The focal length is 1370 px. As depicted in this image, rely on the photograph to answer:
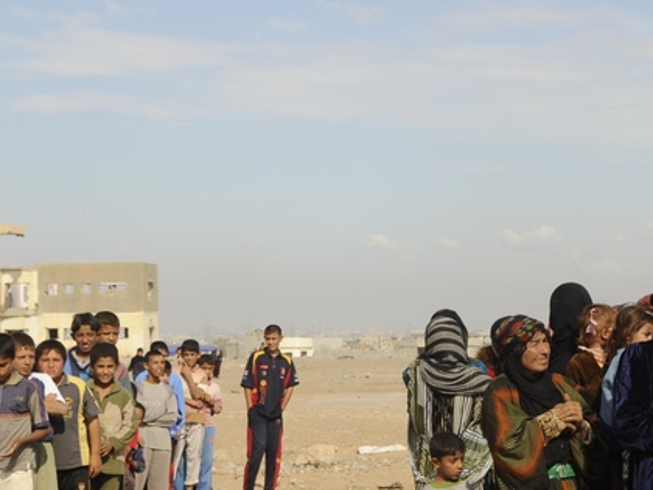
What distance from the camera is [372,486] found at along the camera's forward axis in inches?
579

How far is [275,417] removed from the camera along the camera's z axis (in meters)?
12.3

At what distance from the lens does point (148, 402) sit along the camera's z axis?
34.8ft

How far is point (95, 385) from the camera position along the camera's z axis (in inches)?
382

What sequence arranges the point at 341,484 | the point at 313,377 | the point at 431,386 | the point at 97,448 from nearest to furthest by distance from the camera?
the point at 431,386 → the point at 97,448 → the point at 341,484 → the point at 313,377

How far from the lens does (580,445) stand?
19.3 feet

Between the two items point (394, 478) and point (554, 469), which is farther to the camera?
point (394, 478)

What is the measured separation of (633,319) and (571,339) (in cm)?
60

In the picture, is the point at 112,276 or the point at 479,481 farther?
the point at 112,276

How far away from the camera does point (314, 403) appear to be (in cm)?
3234

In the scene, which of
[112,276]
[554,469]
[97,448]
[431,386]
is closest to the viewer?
[554,469]

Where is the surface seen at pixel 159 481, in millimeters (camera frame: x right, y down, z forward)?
(-1282, 1815, 10467)

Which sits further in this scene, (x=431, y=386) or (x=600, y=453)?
(x=431, y=386)

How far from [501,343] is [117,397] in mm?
4308

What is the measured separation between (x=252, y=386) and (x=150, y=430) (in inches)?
65.0

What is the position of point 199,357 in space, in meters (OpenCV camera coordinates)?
(-1.16, 1.03, 12.54)

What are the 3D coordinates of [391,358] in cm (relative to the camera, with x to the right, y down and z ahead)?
(306, 539, 6462)

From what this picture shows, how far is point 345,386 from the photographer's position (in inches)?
1623

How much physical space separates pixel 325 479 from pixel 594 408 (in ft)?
32.7

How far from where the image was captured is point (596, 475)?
233 inches

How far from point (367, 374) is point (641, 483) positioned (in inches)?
1718

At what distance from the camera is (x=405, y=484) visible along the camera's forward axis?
1480cm

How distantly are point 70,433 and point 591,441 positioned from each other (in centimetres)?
433
